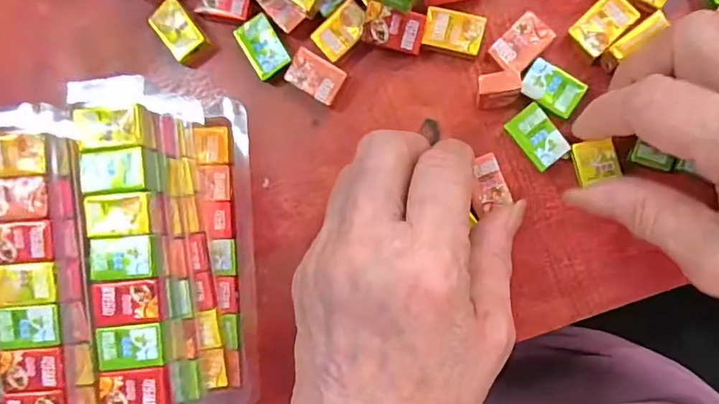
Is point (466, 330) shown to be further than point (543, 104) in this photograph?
No

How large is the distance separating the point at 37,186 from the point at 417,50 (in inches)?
6.43

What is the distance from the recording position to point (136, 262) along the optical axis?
19.8 centimetres

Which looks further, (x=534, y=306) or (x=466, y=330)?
(x=534, y=306)

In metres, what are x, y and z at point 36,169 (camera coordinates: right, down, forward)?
(-0.125, -0.012, 0.209)

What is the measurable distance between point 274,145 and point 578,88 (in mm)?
135

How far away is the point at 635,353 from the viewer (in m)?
0.315

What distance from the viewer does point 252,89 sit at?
9.20 inches

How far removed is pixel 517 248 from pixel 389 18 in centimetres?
11.2

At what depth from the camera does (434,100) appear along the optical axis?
0.730 feet

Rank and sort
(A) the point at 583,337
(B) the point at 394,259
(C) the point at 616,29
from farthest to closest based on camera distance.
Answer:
(A) the point at 583,337
(C) the point at 616,29
(B) the point at 394,259

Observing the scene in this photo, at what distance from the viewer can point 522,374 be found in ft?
0.934

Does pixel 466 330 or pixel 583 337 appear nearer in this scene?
pixel 466 330

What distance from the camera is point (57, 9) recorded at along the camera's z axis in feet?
0.856

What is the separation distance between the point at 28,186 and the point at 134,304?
63mm

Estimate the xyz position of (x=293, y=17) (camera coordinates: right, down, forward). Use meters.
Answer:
(-0.028, -0.081, 0.226)

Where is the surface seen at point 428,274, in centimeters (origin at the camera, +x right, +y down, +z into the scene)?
(2.2, 2.2, 15.0)

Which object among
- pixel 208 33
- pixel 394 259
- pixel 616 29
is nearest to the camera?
pixel 394 259

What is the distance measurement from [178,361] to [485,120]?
6.43 inches

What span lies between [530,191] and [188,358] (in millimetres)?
161

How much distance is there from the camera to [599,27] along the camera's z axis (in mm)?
202

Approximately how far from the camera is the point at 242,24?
0.233m

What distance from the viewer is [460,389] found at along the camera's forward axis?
0.527 feet
